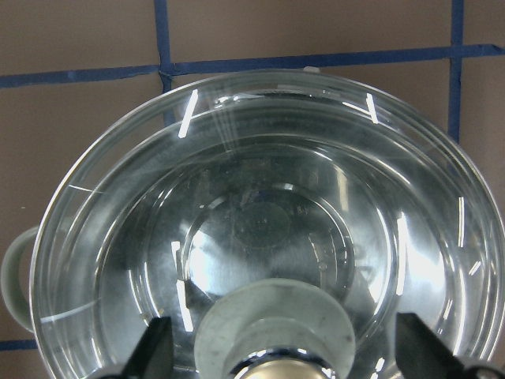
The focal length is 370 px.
lateral correction for the knob at pixel (271, 332):
left by 0.5 cm
